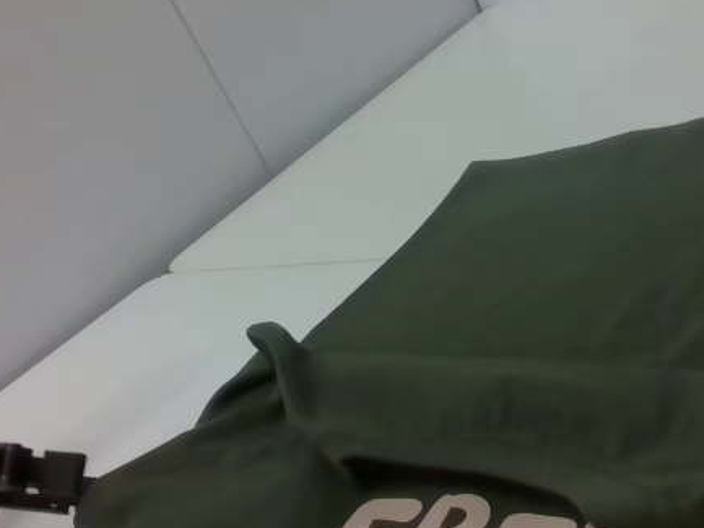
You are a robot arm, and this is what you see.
Operator: Checking: how far is the spot at column 529, row 236 from my camera right now in cm?
Robot: Depth: 62.8 cm.
Operator: Please determine whether the spot at column 441, row 158 is closer to the camera than the spot at column 488, row 317.
Robot: No
Operator: Distance, the spot at column 529, row 236 to the spot at column 579, row 73 in cm?
Robot: 31.2 cm
Operator: Which is nearer to us in this shot, the spot at column 47, row 60 or the spot at column 563, row 377?
Robot: The spot at column 563, row 377, I think.
Operator: What's the depth to the spot at column 78, row 182 in cm?
Robot: Its depth is about 95.5 cm.
Operator: what is distance of the spot at column 579, row 73 to the camera
Use cm.
Robot: It's roughly 88.3 cm from the lens.
